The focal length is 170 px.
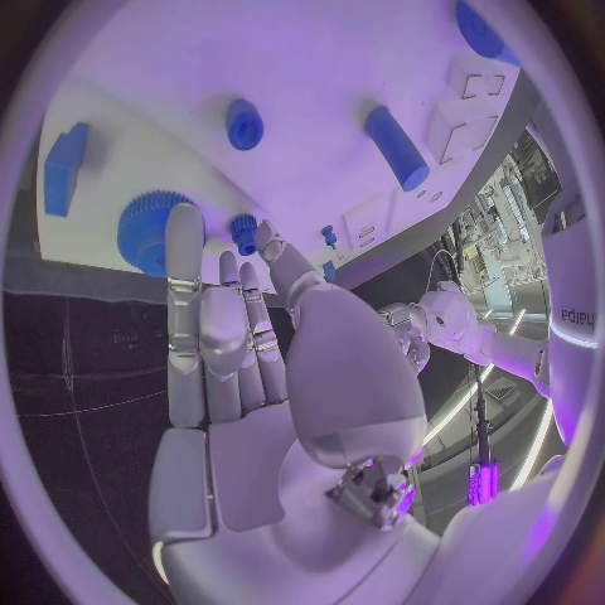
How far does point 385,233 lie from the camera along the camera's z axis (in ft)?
0.837

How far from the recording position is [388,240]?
11.81 inches

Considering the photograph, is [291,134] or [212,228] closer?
[291,134]

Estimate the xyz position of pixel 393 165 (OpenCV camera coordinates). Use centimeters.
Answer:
(4.7, -5.3, 6.5)

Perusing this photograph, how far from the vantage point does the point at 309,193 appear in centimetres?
11.5

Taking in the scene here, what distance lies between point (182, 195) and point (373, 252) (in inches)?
14.05

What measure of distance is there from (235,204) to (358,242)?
0.621ft

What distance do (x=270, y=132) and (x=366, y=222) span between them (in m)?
0.160

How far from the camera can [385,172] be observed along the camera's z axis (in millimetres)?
123

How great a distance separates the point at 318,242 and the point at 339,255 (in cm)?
8.2

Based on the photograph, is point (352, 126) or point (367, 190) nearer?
point (352, 126)

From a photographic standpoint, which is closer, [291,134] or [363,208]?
[291,134]

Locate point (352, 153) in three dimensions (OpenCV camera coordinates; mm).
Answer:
(35, -76, 89)

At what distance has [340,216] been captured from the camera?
6.85 inches

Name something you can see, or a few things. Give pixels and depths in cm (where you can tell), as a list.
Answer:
- round blue knob (245, 124): 4.4 cm
- blue toothed gear (150, 230): 7.4 cm
- blue square block (63, 168)

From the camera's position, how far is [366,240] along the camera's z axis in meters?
0.241

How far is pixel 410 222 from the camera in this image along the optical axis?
24.5 cm

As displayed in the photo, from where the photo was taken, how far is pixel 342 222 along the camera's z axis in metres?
0.187
